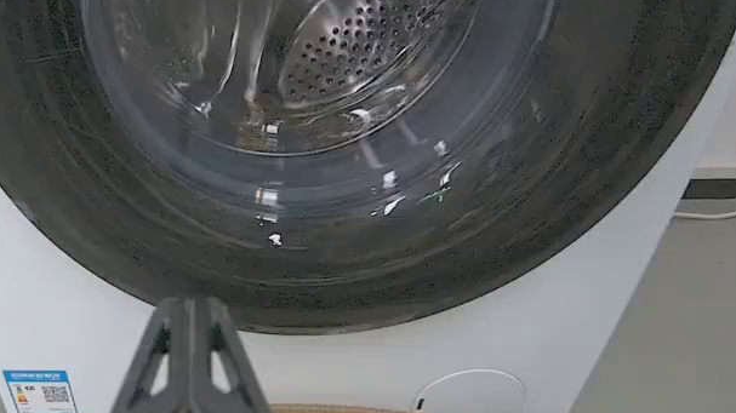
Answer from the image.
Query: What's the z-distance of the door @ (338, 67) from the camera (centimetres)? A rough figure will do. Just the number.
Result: 47
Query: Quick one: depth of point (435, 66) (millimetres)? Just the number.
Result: 484
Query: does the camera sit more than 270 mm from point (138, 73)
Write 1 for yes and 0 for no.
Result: 1
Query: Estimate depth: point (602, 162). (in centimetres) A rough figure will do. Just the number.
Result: 45
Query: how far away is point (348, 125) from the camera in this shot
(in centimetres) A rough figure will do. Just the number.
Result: 49
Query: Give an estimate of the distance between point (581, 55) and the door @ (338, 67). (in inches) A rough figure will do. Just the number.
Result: 6
